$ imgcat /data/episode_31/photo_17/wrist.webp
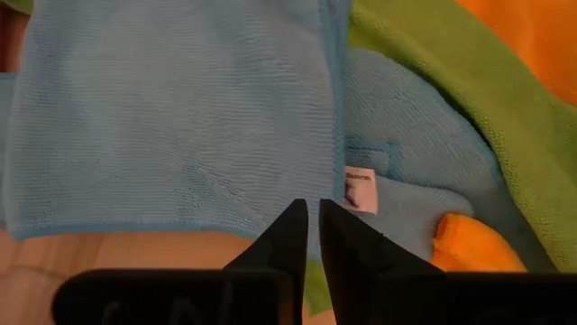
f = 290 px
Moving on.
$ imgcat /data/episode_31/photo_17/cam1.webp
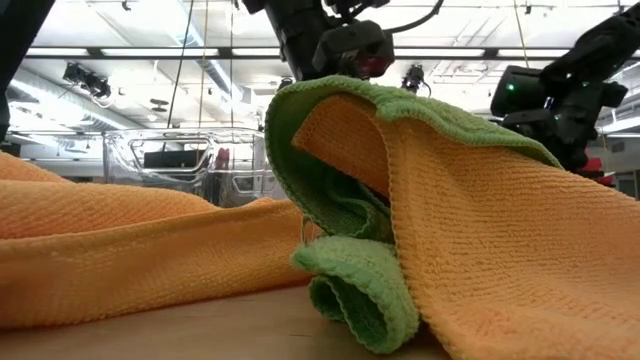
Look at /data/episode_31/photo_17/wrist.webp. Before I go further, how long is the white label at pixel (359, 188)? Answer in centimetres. 2.0 centimetres
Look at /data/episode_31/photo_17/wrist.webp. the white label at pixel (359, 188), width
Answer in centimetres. 1.4 centimetres
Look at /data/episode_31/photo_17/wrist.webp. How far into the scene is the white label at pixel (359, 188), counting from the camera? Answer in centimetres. 13.8 centimetres
